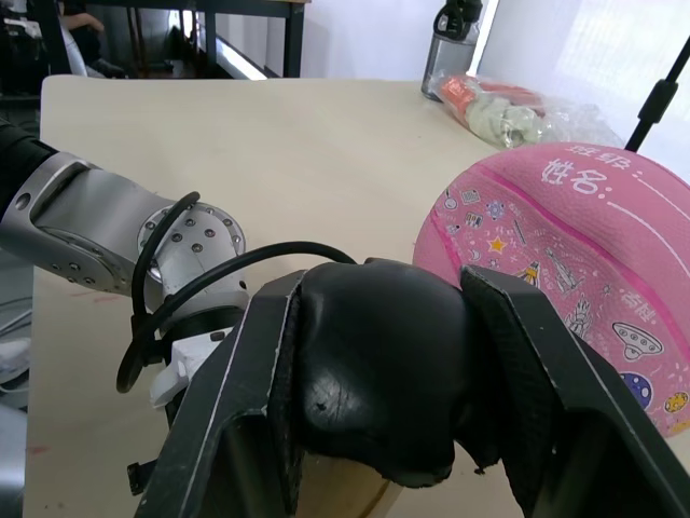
Give the depth of the spot at pixel (509, 380) relative to the camera. Give it in mm. 67mm
Camera-to-black handle located at (377, 373) range, in mm? 66mm
Need to know the nearer one: the spot at pixel (579, 296) or the spot at pixel (652, 427). the spot at pixel (652, 427)
